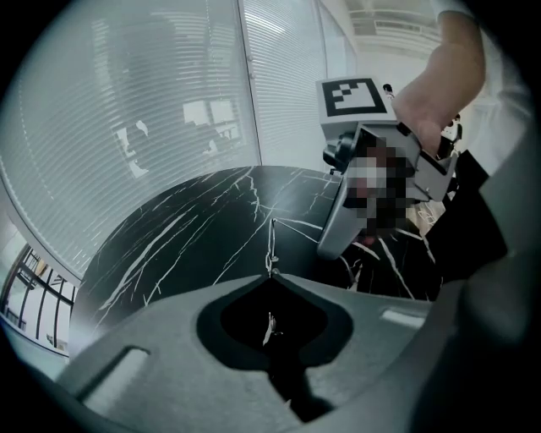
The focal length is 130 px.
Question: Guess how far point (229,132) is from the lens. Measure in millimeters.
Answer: 515 mm from the camera.

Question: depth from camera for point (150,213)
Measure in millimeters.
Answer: Maybe 289 mm.

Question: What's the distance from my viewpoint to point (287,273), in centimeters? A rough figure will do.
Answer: Around 15 cm.

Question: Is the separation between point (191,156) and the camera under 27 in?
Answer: Yes.

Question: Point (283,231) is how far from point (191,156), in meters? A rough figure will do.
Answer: About 0.49 m.

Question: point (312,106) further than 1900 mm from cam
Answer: No.

